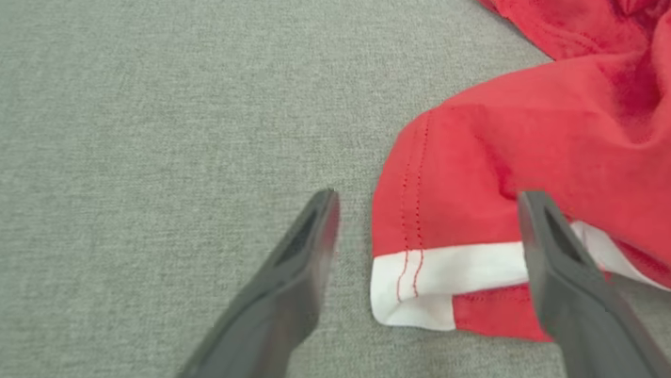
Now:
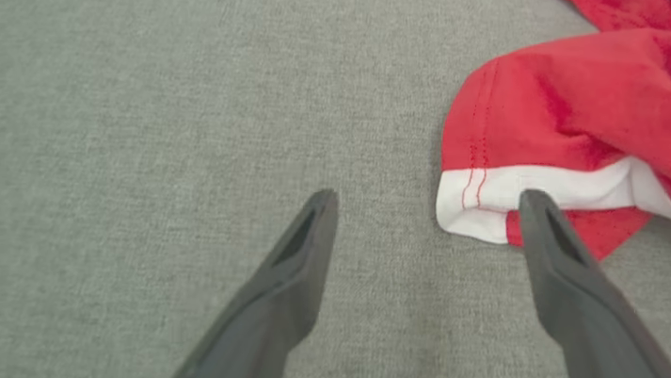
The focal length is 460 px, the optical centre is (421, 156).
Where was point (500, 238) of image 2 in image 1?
[447, 324]
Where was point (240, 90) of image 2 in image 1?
[141, 179]
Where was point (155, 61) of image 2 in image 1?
[43, 154]
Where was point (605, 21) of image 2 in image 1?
[550, 43]
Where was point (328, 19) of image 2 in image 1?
[244, 76]
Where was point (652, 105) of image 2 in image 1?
[599, 160]
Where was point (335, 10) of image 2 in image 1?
[251, 64]
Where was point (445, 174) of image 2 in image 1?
[377, 261]
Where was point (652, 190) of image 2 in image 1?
[609, 253]
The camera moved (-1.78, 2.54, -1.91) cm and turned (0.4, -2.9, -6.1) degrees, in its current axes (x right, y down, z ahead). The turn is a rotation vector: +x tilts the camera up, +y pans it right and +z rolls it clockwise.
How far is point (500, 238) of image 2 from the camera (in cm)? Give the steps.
Same point in image 1: (447, 324)
Lens distortion: small
Without the rotation = (447, 324) rotated by (-0.4, 2.9, 6.1) degrees = (452, 331)
Disparity in y = 331 − 238 = 93 px
Pixels from centre = 331 − 156 = 175 px
Depth = (focal length × move down − pixels from centre × move ahead) / disparity = (460 × 2.54 − 175 × (-1.91)) / 93 = (1168.4 − (-334.25)) / 93 = 1502.65 / 93 = 16.2 cm
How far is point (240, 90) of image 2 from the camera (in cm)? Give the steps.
Same point in image 1: (141, 179)
Lens distortion: small
Without the rotation = (141, 179) rotated by (-0.4, 2.9, 6.1) degrees = (171, 154)
Disparity in x = 171 − 240 = -69 px
Pixels from centre = 171 − 421 = -250 px
Depth = (focal length × move right − pixels from centre × move ahead) / disparity = (460 × (-1.78) − (-250) × (-1.91)) / (-69) = (-818.8 − 477.5) / (-69) = -1296.3 / (-69) = 18.8 cm
